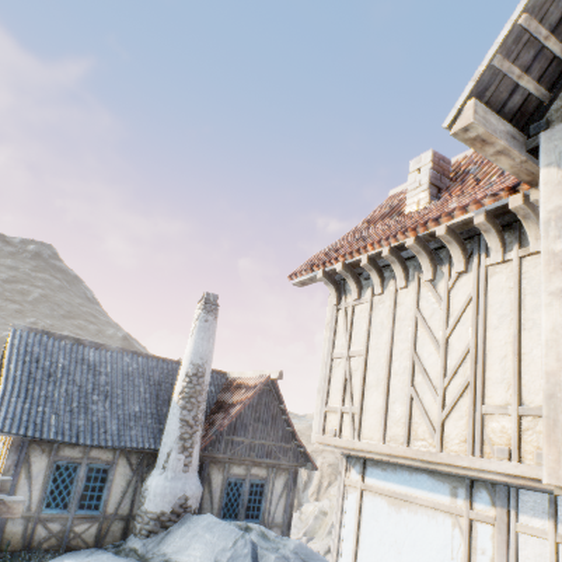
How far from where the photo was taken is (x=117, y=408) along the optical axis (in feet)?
44.5

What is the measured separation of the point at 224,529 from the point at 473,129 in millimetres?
11049

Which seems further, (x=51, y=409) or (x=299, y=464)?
(x=299, y=464)

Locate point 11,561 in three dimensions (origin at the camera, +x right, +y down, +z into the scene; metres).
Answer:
(-6.45, 6.75, 10.29)

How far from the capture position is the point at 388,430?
20.1 ft

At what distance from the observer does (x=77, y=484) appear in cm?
1214

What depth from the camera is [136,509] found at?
12.9 m

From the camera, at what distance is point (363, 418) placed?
6.63 m

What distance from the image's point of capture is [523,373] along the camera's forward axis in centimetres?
479

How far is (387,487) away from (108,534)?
9652mm

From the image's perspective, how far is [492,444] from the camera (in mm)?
4817

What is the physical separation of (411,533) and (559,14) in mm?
6132

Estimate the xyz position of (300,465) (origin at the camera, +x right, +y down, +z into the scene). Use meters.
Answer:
(0.70, 6.66, 15.62)

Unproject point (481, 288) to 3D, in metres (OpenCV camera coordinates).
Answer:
(2.46, 0.11, 5.54)

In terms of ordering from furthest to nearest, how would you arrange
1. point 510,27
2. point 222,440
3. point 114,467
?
point 222,440 > point 114,467 > point 510,27

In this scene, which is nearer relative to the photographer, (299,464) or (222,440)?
(222,440)

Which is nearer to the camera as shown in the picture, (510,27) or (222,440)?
(510,27)

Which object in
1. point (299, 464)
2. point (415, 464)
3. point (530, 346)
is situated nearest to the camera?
point (530, 346)

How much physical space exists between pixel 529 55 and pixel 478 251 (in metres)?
2.31

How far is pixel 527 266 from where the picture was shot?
16.9ft

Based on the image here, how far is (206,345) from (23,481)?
6.07 m

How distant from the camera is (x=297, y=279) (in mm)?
8896

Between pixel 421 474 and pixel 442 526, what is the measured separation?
0.70m
